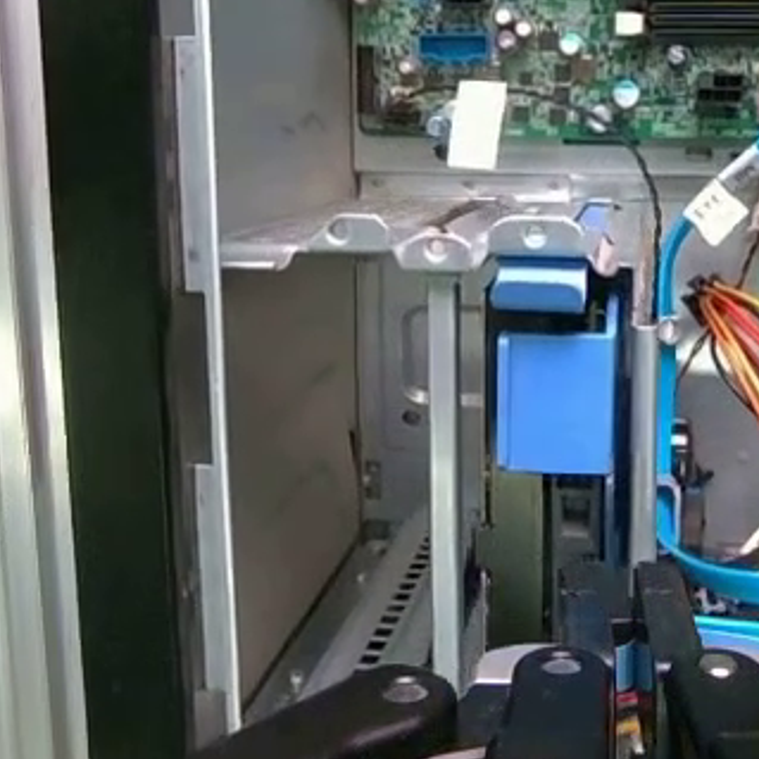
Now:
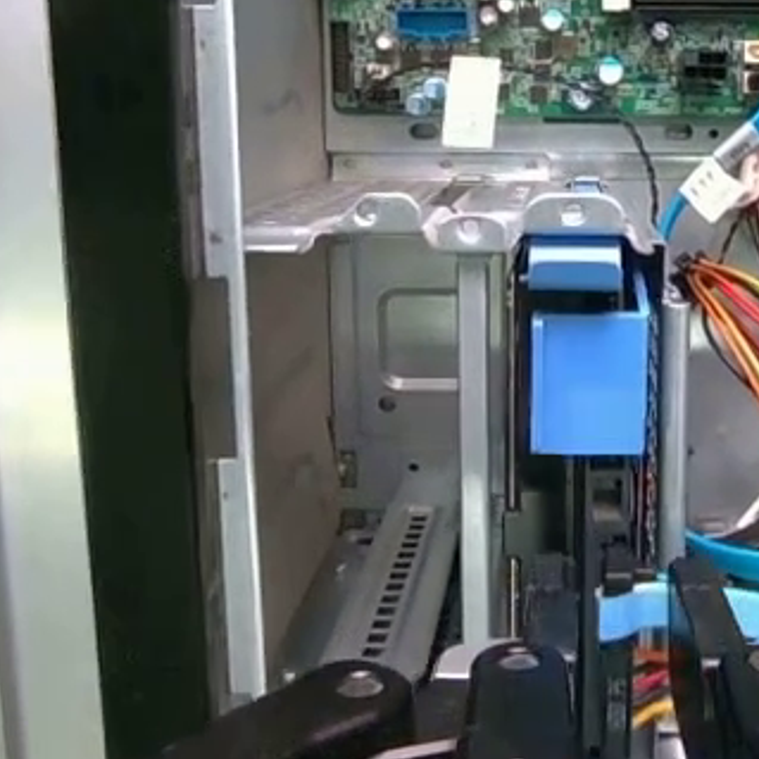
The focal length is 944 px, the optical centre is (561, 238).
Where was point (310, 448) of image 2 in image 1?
[326, 458]
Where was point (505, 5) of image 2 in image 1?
[523, 30]
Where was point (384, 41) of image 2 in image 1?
[407, 65]
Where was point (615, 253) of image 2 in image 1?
[579, 275]
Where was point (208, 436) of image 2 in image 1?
[185, 443]
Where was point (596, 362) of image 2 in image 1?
[561, 382]
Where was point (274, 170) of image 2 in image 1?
[294, 189]
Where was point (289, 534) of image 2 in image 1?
[298, 540]
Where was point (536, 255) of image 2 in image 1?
[503, 276]
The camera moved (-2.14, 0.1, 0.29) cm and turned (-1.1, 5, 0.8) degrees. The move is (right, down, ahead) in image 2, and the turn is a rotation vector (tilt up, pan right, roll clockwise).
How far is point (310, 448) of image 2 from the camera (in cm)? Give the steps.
Match in image 1: (326, 458)
Lens distortion: small
With the camera's turn undone = (326, 458) rotated by (1.1, -5, -0.8) degrees = (241, 448)
Disparity in x = 241 - 310 = -69 px
Pixels from centre = 241 - 561 = -320 px
Depth = (focal length × move right - pixels from centre × move ahead) / disparity = (944 × (-2.14) - (-320) × 0.29) / (-69) = (-2020.16 - (-92.8)) / (-69) = -1927.36 / (-69) = 27.9 cm
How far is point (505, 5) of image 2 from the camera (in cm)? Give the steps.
Match in image 1: (523, 30)
Lens distortion: small
With the camera's turn undone = (523, 30) rotated by (1.1, -5, -0.8) degrees = (437, 10)
Disparity in x = 437 - 505 = -68 px
Pixels from centre = 437 - 561 = -124 px
Depth = (focal length × move right - pixels from centre × move ahead) / disparity = (944 × (-2.14) - (-124) × 0.29) / (-68) = (-2020.16 - (-35.96)) / (-68) = -1984.2 / (-68) = 29.2 cm
